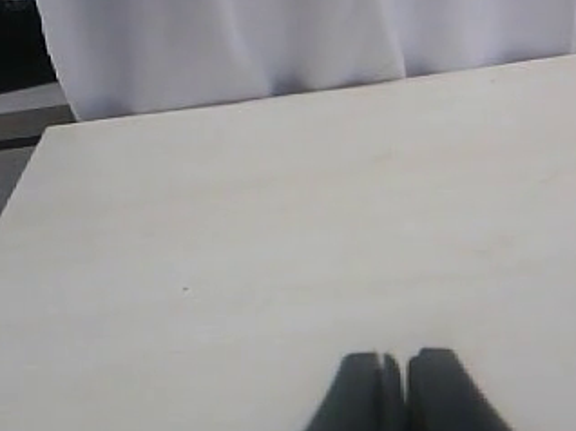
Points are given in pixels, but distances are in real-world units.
Q1. What's the as-the-crow-flies distance from the spot at x=310, y=0 to the spot at x=566, y=426?
A1. 389 mm

Q2. Tell which is farther away: the spot at x=225, y=263 or the spot at x=566, y=426.
A2. the spot at x=225, y=263

Q3. how far apart the spot at x=288, y=270 and the spot at x=84, y=294
A3. 112 mm

Q4. Give me the range from the camera to the spot at x=267, y=225.
A4. 532 mm

